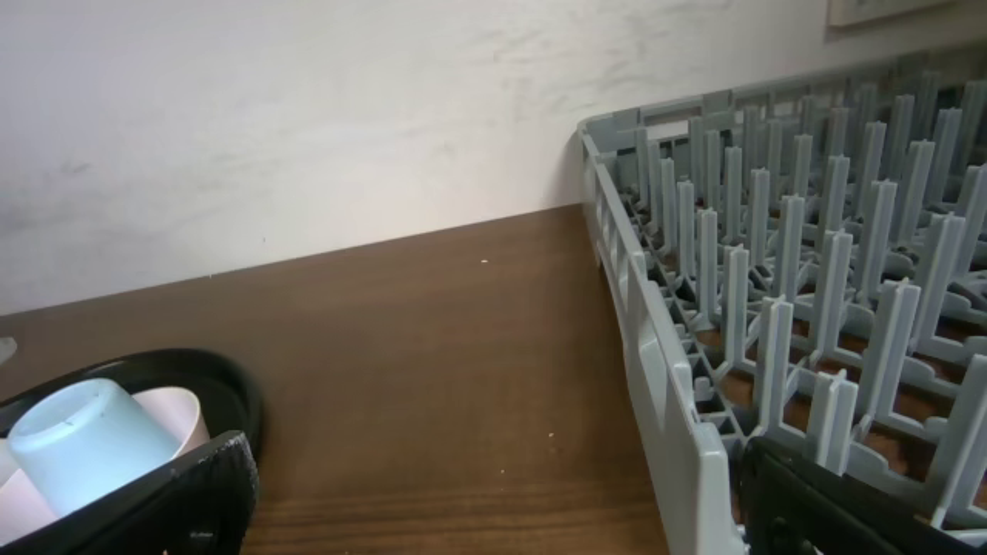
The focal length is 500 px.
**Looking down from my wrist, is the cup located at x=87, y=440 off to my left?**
yep

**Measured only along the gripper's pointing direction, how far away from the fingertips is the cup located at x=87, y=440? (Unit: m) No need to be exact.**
0.14

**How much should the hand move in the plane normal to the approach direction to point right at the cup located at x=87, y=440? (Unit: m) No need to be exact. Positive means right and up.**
[-0.23, -0.13]

